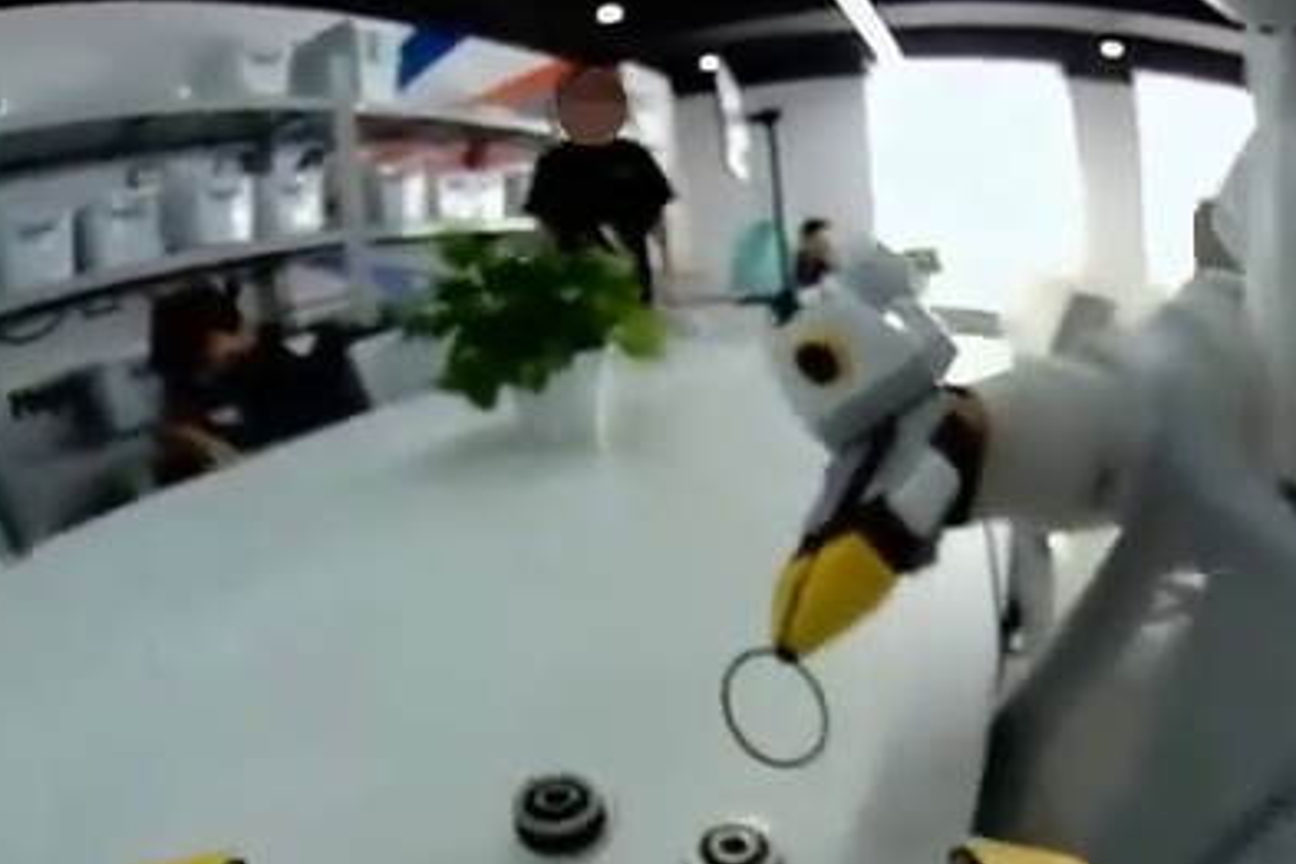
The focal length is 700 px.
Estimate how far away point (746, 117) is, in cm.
188.7
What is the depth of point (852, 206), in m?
4.501
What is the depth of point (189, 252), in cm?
180.8
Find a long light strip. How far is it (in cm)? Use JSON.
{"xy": [865, 11], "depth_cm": 301.8}
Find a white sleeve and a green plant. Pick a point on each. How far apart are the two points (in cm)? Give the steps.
White sleeve: at (1070, 420), depth ≈ 28.4 cm
Green plant: at (519, 308), depth ≈ 86.2 cm
Offset in the image plane ≈ 40.1 cm
Depth offset = 86.2 − 28.4 = 57.8 cm
Total distance = √(offset in the image plane² + depth offset²) = √(40.1² + 57.8²) = 70.3 cm
